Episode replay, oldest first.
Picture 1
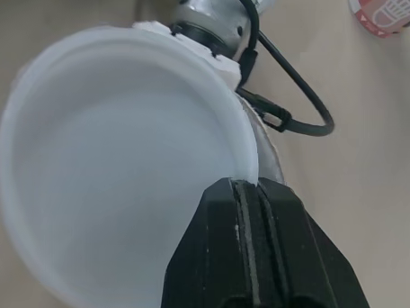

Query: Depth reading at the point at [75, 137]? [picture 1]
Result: 109 mm
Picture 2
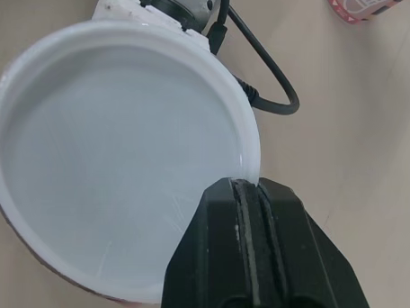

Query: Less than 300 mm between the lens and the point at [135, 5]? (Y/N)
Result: Y
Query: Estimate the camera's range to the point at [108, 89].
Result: 106 mm
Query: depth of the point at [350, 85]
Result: 338 mm
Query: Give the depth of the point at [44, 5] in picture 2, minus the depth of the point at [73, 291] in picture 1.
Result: 125 mm
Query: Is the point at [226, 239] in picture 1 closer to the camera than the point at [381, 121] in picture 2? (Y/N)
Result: Y
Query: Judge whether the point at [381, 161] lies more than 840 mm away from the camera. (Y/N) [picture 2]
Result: N
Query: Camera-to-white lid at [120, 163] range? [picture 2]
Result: 108 mm
